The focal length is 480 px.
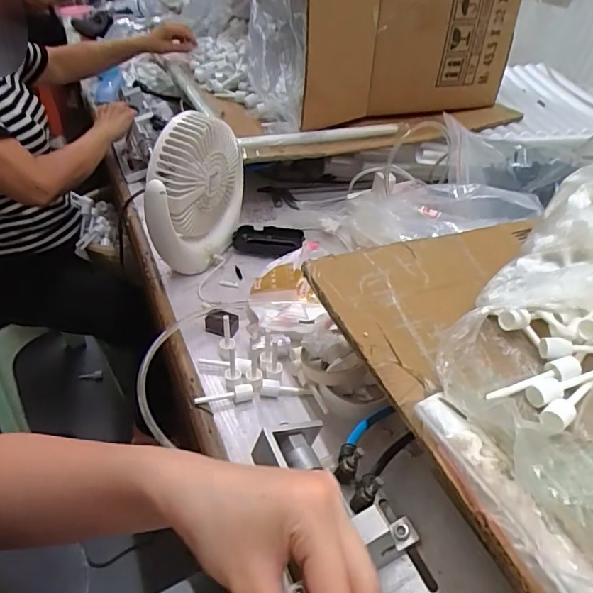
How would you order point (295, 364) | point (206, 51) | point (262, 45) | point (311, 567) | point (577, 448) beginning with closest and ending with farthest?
point (311, 567), point (577, 448), point (295, 364), point (262, 45), point (206, 51)

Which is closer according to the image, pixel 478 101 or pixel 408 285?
pixel 408 285

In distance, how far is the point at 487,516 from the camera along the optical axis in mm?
294

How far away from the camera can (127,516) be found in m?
0.280

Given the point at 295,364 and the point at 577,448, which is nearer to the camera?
the point at 577,448

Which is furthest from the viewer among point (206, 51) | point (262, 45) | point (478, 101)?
point (206, 51)

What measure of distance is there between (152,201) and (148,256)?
0.138 meters

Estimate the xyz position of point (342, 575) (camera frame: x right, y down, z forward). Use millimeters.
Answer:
(20, 123, 213)

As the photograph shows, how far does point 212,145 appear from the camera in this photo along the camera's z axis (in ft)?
2.128

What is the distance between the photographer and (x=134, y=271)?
3.629 feet

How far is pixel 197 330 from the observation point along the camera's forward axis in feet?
2.075

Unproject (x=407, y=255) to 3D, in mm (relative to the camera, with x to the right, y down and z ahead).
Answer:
(123, -46, 535)

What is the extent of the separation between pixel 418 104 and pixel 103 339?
814 millimetres

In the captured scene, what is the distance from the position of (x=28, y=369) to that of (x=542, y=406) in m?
1.626

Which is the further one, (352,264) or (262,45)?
(262,45)

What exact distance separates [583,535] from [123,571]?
3.521ft

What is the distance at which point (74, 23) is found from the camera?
204.0cm

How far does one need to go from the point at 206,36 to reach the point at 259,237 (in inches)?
27.42

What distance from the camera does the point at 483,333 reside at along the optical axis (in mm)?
441

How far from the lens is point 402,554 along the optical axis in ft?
1.253

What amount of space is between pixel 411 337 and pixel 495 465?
13.8 cm

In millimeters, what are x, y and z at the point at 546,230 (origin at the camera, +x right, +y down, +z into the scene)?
(259, -68, 502)

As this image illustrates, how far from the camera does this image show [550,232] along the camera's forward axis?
49.4 centimetres
